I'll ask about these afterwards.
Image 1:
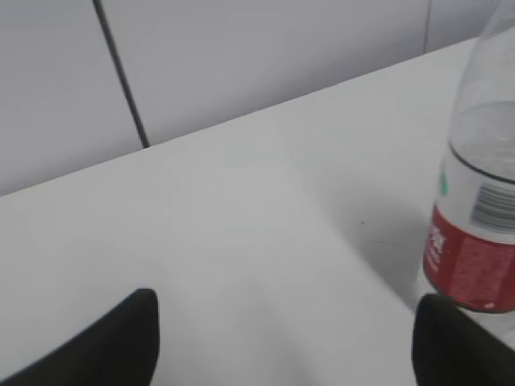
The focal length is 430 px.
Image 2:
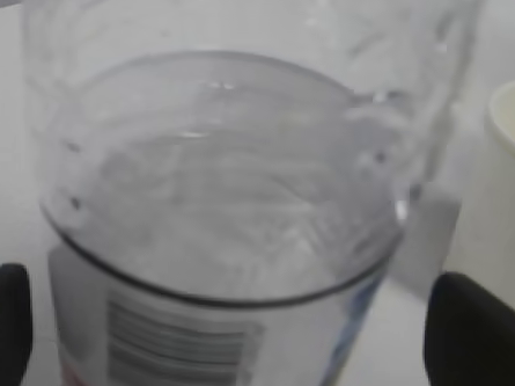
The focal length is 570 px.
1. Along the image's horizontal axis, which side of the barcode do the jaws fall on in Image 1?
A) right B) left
B)
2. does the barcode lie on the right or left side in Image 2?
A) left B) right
A)
